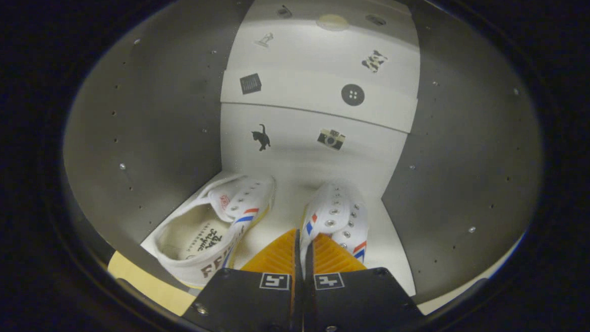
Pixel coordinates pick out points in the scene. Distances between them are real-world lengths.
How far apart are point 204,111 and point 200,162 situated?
0.10 metres

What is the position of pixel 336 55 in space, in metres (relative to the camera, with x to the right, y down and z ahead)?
(0.065, -0.206, 0.198)

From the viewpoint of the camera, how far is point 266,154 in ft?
0.97

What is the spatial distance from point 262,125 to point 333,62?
17.5 cm

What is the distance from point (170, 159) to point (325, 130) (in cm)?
24.7

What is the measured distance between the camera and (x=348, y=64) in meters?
0.20

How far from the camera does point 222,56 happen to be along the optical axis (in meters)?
0.20

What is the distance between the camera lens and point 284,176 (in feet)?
1.01

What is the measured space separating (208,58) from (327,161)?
29.6 centimetres

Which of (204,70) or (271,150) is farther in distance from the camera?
(271,150)

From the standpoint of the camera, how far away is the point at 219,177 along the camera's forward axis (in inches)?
12.19

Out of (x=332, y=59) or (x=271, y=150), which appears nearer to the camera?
(x=332, y=59)

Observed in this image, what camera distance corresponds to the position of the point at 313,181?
304 millimetres

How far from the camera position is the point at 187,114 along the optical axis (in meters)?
0.19

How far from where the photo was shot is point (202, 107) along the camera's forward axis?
219 mm

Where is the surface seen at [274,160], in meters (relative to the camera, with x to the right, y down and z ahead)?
(-0.038, -0.012, 0.299)
